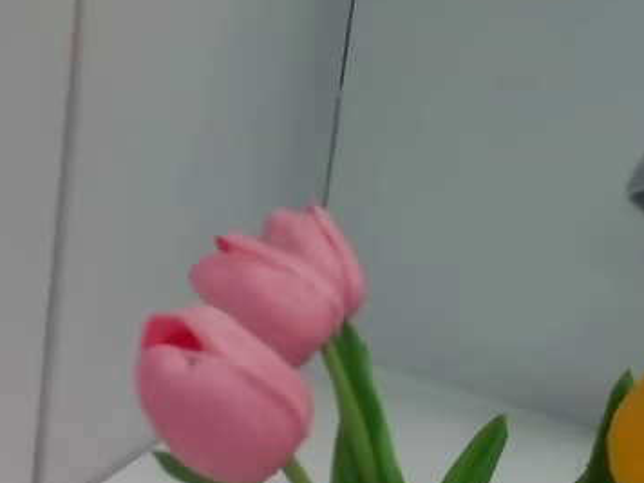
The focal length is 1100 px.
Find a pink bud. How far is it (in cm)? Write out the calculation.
Pixel: (228, 407)
Opposite edges: (170, 450), (258, 342)
Span in the image = √((258 − 170)² + (450 − 342)²) = 139 px
Actual span ≈ 3.1 cm
Depth = focal length × actual span ÷ span in the image = 1100 × 3.1 ÷ 139 = 24.5 cm
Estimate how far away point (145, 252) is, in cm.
79.5
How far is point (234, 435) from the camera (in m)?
0.251
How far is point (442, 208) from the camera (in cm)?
109.7
